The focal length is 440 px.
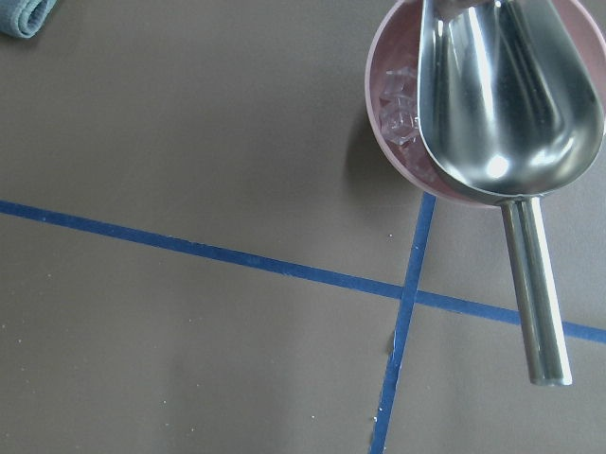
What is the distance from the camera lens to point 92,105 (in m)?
0.344

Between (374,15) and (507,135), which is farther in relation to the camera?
(374,15)

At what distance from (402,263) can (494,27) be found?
0.548 feet

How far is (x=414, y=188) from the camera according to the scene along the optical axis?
0.333 m

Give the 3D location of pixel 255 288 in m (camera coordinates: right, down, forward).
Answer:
(-0.037, 0.048, 0.333)

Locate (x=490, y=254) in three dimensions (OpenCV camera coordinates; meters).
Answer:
(0.140, 0.022, 0.328)

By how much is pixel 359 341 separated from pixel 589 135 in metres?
0.200

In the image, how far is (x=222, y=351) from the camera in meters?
0.332

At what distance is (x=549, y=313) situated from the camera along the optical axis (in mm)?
218

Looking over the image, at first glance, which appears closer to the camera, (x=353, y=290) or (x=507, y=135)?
(x=507, y=135)

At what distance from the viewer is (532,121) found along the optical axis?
0.249 m

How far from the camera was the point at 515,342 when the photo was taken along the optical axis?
325 millimetres

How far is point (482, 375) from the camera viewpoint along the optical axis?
0.325 m

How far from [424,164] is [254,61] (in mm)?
160

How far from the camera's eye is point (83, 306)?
33.8cm

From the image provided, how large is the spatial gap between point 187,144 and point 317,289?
15.1 cm

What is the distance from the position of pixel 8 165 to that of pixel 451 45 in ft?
1.107

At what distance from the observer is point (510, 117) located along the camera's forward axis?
0.252m

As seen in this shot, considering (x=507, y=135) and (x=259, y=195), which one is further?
(x=259, y=195)

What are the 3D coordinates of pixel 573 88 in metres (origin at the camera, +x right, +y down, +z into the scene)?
(0.149, -0.076, 0.241)

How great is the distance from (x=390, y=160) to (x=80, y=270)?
249 millimetres
